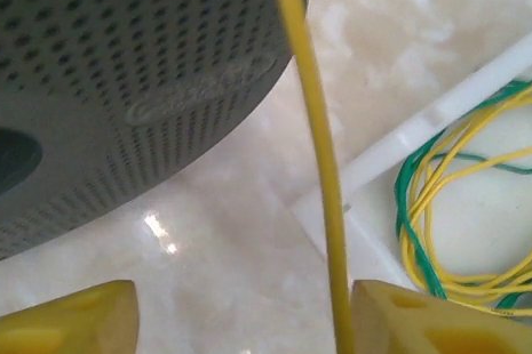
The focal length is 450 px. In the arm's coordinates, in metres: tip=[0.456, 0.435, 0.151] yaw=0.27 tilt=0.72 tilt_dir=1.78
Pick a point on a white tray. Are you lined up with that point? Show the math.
White tray: at (447, 107)
Spot straight below the gripper: (228, 275)
Error right in the image ≈ 0.081 m
Error up in the image ≈ 0.064 m
Image right, in the arm's axes = (cos(yaw), sin(yaw)) = (cos(0.27), sin(0.27)) = (0.964, 0.267)
Image up, in the arm's axes = (-sin(yaw), cos(yaw)) = (-0.267, 0.964)
Move = error right × image right + error up × image up = 0.081 × (0.964, 0.267) + 0.064 × (-0.267, 0.964) = (0.061, 0.083) m
New position = tip + move = (0.456, 0.435) + (0.061, 0.083) = (0.517, 0.518) m
Distance to move = √(0.061² + 0.083²) = 0.103 m
Lined up (within 0.02 m)? 0.103 ≥ 0.02, so no
